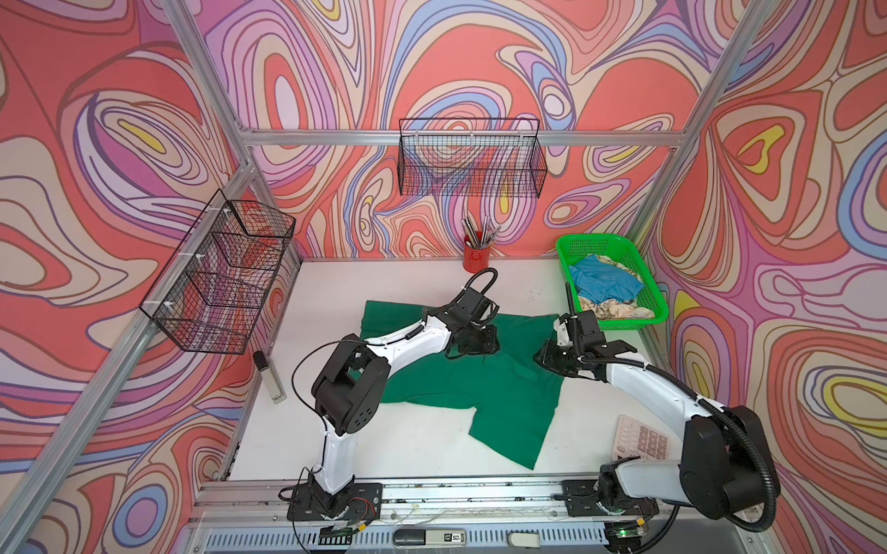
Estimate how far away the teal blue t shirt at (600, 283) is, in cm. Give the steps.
Edge pixels: (568, 266), (631, 300)
Actual size ≈ 22.2 cm
Apparent size = √((631 - 568)² + (300 - 266)²) = 72 px
Focal length ≈ 340 px
Distance from the camera = focal length · actual size / apparent size = 340 · 22.2 / 72 = 104.8 cm
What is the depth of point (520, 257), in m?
1.28
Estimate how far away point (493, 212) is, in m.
1.15
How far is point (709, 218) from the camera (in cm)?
86.6
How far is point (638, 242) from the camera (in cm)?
118.9
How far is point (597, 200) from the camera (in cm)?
111.4
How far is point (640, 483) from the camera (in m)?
0.60
